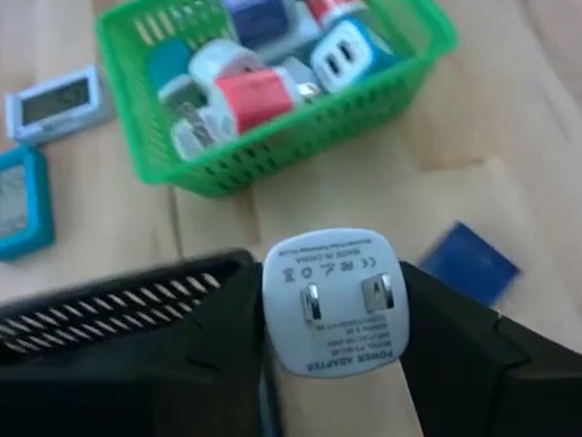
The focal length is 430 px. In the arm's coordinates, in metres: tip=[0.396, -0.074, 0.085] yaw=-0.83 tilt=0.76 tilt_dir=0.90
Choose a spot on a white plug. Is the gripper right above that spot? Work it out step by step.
White plug: at (334, 285)
Where the gripper would land: (332, 278)
Error right in the picture ~ 0.002 m
Error up in the picture ~ -0.007 m
Picture right, in the arm's axes = (cos(yaw), sin(yaw)) = (cos(-0.83), sin(-0.83)) = (0.675, -0.738)
Picture up, in the arm's axes = (-sin(yaw), cos(yaw)) = (0.738, 0.675)
Move = error right * picture right + error up * picture up = 0.002 * (0.675, -0.738) + (-0.007) * (0.738, 0.675) = (-0.004, -0.006) m
Goal = tip + move = (0.396, -0.074) + (-0.004, -0.006) = (0.392, -0.080) m
Length of the move = sqrt((-0.004)**2 + (-0.006)**2) = 0.007 m
Lined up (within 0.02 m)? 0.007 < 0.02, so yes
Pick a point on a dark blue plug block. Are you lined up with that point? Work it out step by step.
Dark blue plug block: at (463, 263)
Where the gripper would land: (332, 278)
Error right in the picture ~ 0.051 m
Error up in the picture ~ 0.022 m
Picture right, in the arm's axes = (cos(yaw), sin(yaw)) = (cos(-0.83), sin(-0.83)) = (0.675, -0.738)
Picture up, in the arm's axes = (-sin(yaw), cos(yaw)) = (0.738, 0.675)
Move = error right * picture right + error up * picture up = 0.051 * (0.675, -0.738) + 0.022 * (0.738, 0.675) = (0.051, -0.023) m
Goal = tip + move = (0.396, -0.074) + (0.051, -0.023) = (0.447, -0.097) m
Length of the move = sqrt(0.051**2 + (-0.023)**2) = 0.056 m
Lined up (within 0.02 m)? 0.056 >= 0.02, so no
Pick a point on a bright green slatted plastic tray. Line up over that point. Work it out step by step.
Bright green slatted plastic tray: at (176, 9)
Where the gripper would land: (332, 278)
Error right in the picture ~ -0.082 m
Error up in the picture ~ 0.162 m
Picture right, in the arm's axes = (cos(yaw), sin(yaw)) = (cos(-0.83), sin(-0.83)) = (0.675, -0.738)
Picture up, in the arm's axes = (-sin(yaw), cos(yaw)) = (0.738, 0.675)
Move = error right * picture right + error up * picture up = -0.082 * (0.675, -0.738) + 0.162 * (0.738, 0.675) = (0.064, 0.170) m
Goal = tip + move = (0.396, -0.074) + (0.064, 0.170) = (0.460, 0.096) m
Length of the move = sqrt(0.064**2 + 0.170**2) = 0.182 m
Lined up before the move (within 0.02 m)? 0.182 >= 0.02, so no
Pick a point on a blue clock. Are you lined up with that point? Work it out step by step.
Blue clock: at (15, 177)
Where the gripper would land: (332, 278)
Error right in the picture ~ -0.187 m
Error up in the picture ~ 0.084 m
Picture right, in the arm's axes = (cos(yaw), sin(yaw)) = (cos(-0.83), sin(-0.83)) = (0.675, -0.738)
Picture up, in the arm's axes = (-sin(yaw), cos(yaw)) = (0.738, 0.675)
Move = error right * picture right + error up * picture up = -0.187 * (0.675, -0.738) + 0.084 * (0.738, 0.675) = (-0.064, 0.195) m
Goal = tip + move = (0.396, -0.074) + (-0.064, 0.195) = (0.332, 0.121) m
Length of the move = sqrt((-0.064)**2 + 0.195**2) = 0.205 m
Lined up (within 0.02 m)? 0.205 >= 0.02, so no
